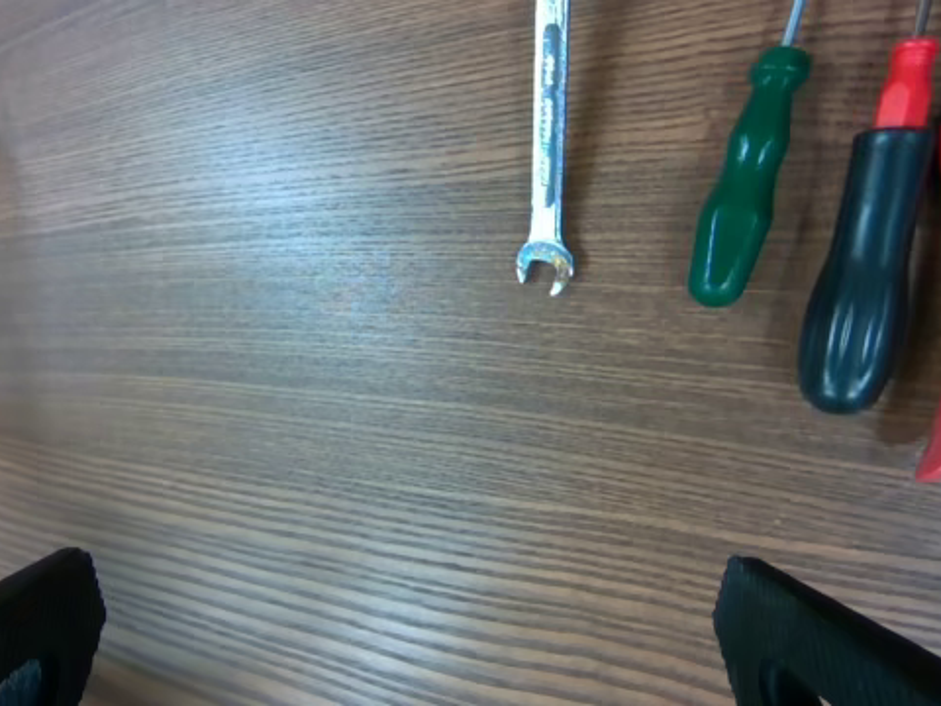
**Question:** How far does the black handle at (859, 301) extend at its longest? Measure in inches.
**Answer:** 3.0 inches.

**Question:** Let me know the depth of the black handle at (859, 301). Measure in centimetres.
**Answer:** 16.7 centimetres.

